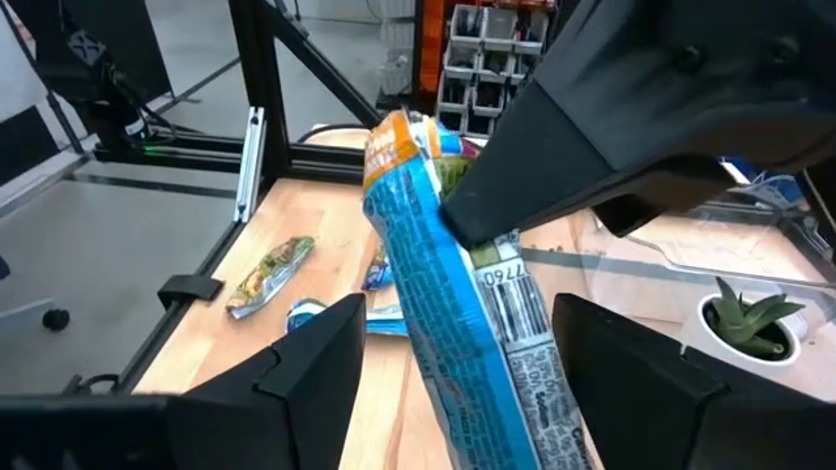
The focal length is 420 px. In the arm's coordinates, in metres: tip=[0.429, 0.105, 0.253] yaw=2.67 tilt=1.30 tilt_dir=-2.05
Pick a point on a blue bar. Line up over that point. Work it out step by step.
Blue bar: at (439, 281)
Spot straight below the gripper: (460, 309)
Gap right in the picture ~ -0.007 m
Gap up in the picture ~ -0.009 m (measured in the arm's xy plane; from this camera angle, the point appears above the landing spot)
Picture right, in the arm's axes = (cos(yaw), sin(yaw)) = (cos(2.67), sin(2.67)) = (-0.891, 0.454)
Picture up, in the arm's axes = (-sin(yaw), cos(yaw)) = (-0.454, -0.891)
Move = gap right * picture right + gap up * picture up = -0.007 * (-0.891, 0.454) + (-0.009) * (-0.454, -0.891) = (0.010, 0.005) m
New position = tip + move = (0.429, 0.105) + (0.010, 0.005) = (0.439, 0.110) m
Length of the move = sqrt(0.010**2 + 0.005**2) = 0.011 m
Lined up before the move (within 0.02 m)? 0.011 < 0.02, so yes
